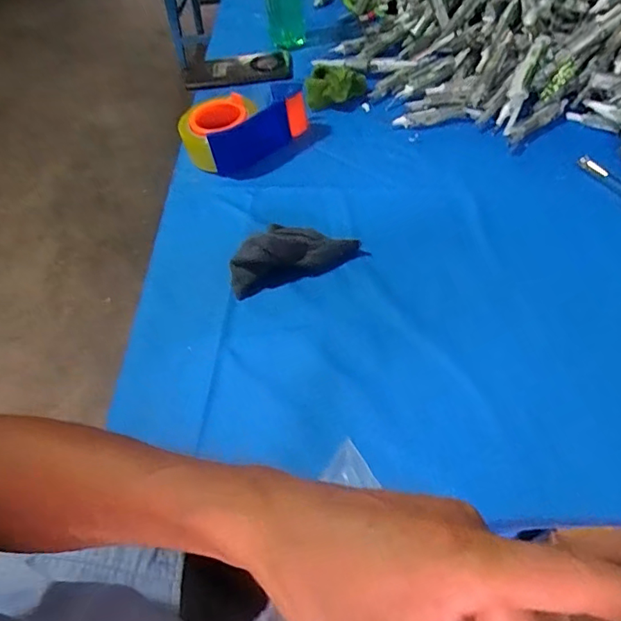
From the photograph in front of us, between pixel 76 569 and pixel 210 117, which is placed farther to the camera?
pixel 210 117

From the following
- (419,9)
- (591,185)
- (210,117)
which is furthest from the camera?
(419,9)

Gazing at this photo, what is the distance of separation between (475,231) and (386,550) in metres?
0.435

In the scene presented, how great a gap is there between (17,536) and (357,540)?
21.1 centimetres

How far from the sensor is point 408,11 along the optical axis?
30.65 inches

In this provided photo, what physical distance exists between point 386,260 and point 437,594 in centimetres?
42.4

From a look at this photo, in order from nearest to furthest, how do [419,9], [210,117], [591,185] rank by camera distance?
[591,185] → [210,117] → [419,9]

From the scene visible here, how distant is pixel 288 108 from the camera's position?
636 millimetres

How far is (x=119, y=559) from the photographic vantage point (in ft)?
1.479

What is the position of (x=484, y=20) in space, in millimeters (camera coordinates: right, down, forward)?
(235, -394, 671)

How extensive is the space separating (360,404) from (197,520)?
247 millimetres

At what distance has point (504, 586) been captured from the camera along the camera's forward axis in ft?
0.564

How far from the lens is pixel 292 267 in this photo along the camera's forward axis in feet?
1.702

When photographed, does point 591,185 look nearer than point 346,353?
No

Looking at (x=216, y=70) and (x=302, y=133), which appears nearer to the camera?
(x=302, y=133)

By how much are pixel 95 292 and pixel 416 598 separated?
140.3 cm

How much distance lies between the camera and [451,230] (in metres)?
0.555

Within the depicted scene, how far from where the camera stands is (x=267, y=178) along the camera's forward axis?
0.615 m

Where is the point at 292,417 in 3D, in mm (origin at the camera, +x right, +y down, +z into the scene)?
(-16, 97, 446)

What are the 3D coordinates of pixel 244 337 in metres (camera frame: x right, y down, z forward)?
(-0.065, 0.026, 0.489)

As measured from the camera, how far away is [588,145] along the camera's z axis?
59.2 cm

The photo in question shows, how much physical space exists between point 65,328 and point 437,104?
1.149m

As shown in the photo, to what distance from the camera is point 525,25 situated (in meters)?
0.625
